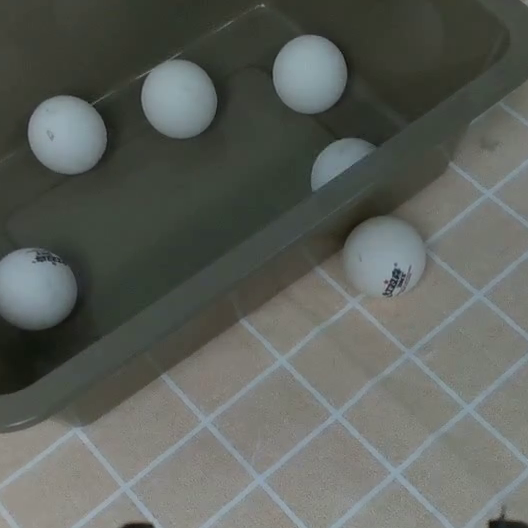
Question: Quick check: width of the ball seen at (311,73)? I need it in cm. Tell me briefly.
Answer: 4.1 cm wide.

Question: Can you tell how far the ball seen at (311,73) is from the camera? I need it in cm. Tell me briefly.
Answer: That's 47.9 cm.

